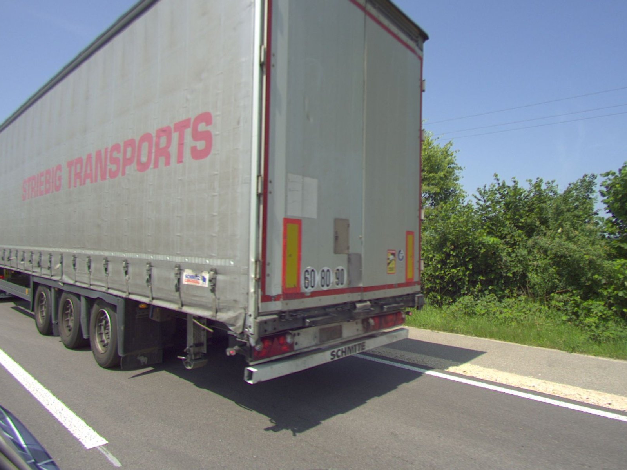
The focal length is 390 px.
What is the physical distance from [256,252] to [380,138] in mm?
1081

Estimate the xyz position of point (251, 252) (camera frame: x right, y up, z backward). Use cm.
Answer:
(-42, -12, -264)

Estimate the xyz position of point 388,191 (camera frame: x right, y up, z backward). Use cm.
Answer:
(39, 22, -205)

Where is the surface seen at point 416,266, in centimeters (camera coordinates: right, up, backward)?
(51, -15, -193)

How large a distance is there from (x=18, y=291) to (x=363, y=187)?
9.76 m

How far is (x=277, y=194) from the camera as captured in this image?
2.56 metres

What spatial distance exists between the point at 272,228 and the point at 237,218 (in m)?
0.34

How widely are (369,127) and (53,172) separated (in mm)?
5732

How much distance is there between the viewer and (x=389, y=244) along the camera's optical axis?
2.03 metres

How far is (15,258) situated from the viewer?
7.45 metres

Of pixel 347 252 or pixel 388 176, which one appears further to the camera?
pixel 347 252

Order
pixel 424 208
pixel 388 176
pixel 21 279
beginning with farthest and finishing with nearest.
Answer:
pixel 21 279, pixel 388 176, pixel 424 208

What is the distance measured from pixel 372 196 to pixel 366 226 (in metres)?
0.16

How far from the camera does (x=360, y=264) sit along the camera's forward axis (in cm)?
209

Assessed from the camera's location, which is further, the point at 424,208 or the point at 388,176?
the point at 388,176

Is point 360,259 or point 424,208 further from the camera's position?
point 360,259

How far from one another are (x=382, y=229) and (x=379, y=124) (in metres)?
0.55

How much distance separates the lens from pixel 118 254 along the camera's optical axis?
421 cm

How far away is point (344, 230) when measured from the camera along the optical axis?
7.29 ft

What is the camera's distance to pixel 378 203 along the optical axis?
2.09 metres

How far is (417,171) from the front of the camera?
1916 millimetres

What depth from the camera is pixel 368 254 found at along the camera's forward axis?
2131 mm

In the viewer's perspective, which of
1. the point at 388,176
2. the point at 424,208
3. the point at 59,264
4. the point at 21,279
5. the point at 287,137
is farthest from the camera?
the point at 21,279
